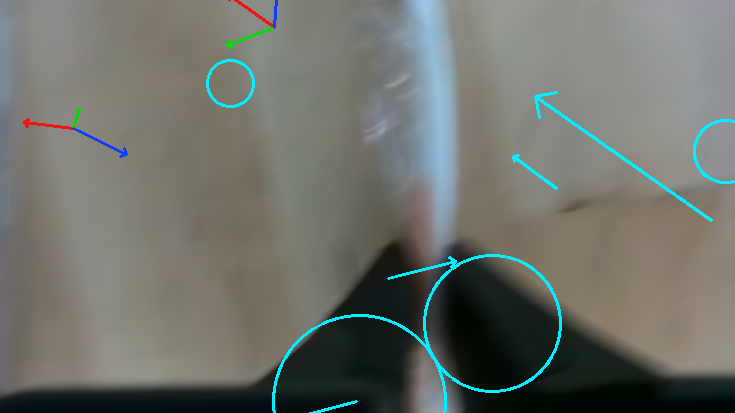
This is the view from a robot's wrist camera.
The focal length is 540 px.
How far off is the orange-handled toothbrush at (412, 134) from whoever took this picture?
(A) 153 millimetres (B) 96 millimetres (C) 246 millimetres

B

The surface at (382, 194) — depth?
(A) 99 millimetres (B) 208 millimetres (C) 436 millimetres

A

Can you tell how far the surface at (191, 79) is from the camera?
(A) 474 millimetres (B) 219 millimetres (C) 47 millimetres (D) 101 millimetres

D

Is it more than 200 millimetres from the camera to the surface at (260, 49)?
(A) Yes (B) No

B

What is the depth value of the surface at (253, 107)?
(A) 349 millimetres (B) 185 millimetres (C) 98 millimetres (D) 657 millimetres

C

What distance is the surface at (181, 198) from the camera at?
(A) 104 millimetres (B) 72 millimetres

A

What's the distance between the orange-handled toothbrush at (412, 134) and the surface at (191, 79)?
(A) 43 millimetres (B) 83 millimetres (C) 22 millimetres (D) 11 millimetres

A

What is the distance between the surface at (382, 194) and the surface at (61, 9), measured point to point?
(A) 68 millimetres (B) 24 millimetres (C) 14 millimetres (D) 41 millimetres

A

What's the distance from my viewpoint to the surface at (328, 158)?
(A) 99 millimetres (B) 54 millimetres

A

